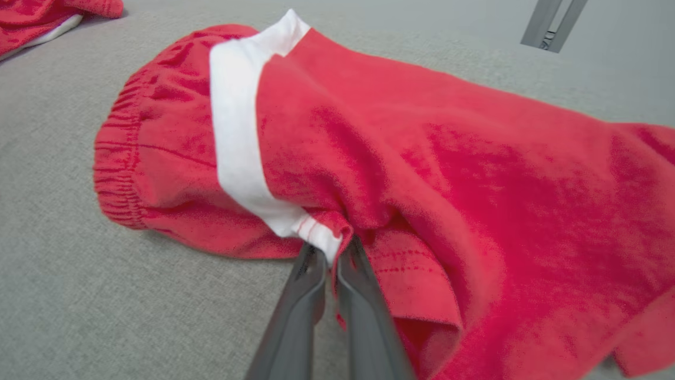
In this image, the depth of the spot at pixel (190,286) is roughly 13 cm.
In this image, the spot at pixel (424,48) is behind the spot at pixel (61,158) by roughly 7 cm.
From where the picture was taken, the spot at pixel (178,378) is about 11 cm away.
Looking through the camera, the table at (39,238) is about 15 cm away.
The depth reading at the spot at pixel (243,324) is 12 cm.
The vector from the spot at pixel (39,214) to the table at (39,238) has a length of 2 cm.
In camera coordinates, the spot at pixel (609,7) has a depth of 44 cm.
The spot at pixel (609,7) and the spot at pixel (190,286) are 65 cm apart.
